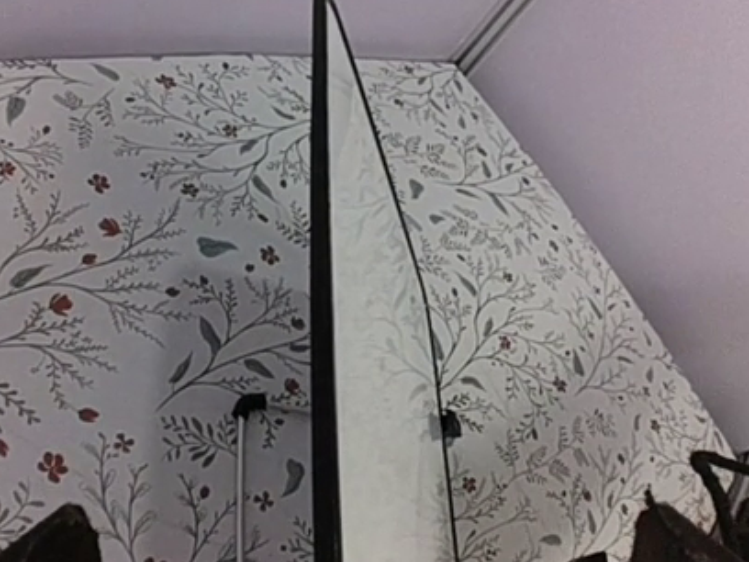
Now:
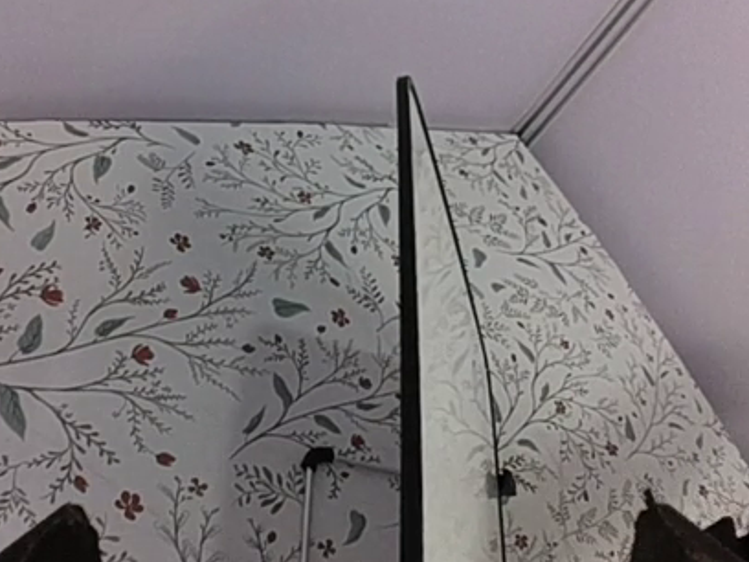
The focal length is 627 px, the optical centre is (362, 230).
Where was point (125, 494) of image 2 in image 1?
[48, 456]
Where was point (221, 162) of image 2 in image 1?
[141, 97]
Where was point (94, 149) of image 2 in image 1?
[8, 91]
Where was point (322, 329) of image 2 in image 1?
[250, 268]
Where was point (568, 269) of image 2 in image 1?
[509, 199]
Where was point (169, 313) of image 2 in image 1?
[88, 258]
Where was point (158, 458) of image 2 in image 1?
[81, 414]
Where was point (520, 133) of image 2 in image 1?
[458, 62]
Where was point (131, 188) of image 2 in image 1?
[46, 129]
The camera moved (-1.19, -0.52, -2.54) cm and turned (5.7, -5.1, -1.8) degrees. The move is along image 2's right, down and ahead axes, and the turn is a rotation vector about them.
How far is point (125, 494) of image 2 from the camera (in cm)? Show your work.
In image 1: (48, 456)
Lens distortion: too large to triangulate
Depth ≈ 32.8 cm
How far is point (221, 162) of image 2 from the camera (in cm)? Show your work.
In image 1: (141, 97)
Lens distortion: too large to triangulate
Depth ≈ 55.6 cm
